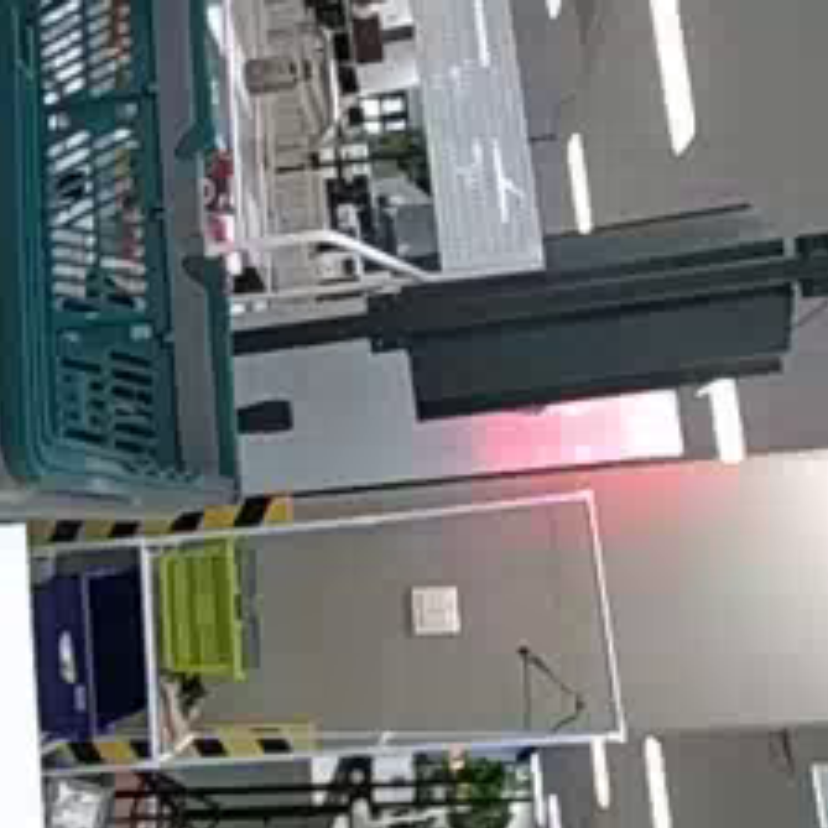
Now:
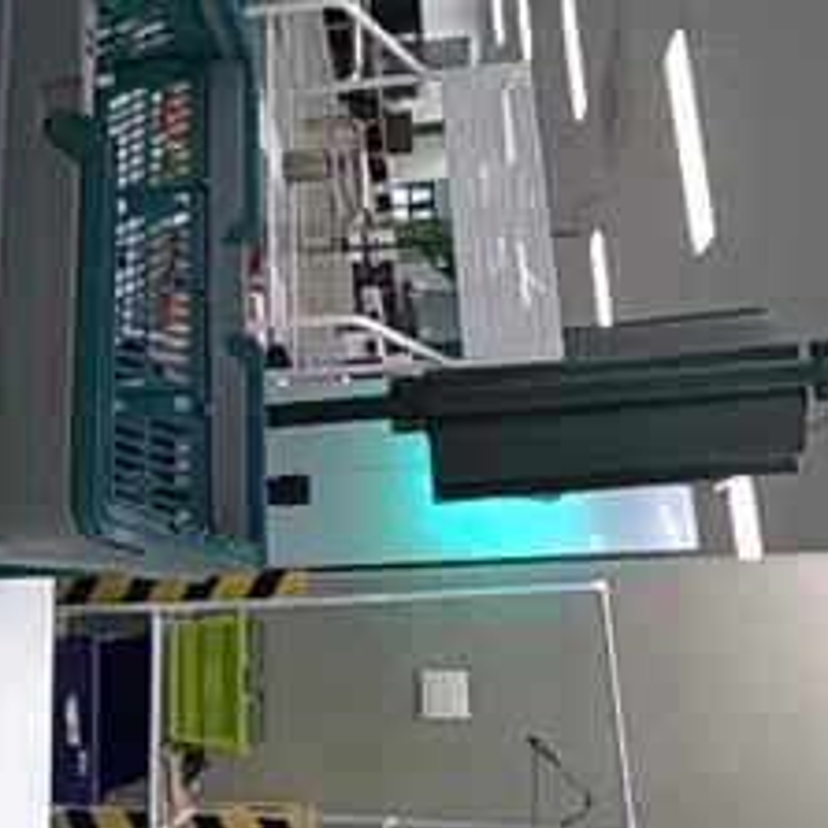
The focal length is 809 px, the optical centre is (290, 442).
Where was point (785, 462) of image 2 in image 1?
[770, 362]
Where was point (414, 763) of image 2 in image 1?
[408, 677]
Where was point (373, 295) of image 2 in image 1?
[348, 212]
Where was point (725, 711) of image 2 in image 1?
[711, 611]
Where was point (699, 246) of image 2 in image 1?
[680, 145]
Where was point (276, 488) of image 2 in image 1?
[254, 416]
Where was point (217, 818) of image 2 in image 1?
[218, 742]
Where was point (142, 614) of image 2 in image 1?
[130, 548]
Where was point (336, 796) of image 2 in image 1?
[335, 715]
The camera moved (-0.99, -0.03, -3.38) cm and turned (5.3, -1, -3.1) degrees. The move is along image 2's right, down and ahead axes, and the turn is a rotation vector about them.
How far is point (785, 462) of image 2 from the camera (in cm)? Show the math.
Same point in image 1: (770, 362)
Lens distortion: small
Corrected for the turn = (770, 362) rotated by (-5.3, 1, 3.1) degrees = (789, 463)
Shift in x = 789 - 785 = 4 px, too small to triangulate
Estimated depth ≈ 156.9 cm
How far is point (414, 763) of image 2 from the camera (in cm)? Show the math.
Same point in image 1: (408, 677)
Lens distortion: small
Corrected for the turn = (408, 677) rotated by (-5.3, 1, 3.1) degrees = (411, 768)
Shift in y = 768 - 763 = 5 px, too small to triangulate
Estimated depth ≈ 216.4 cm
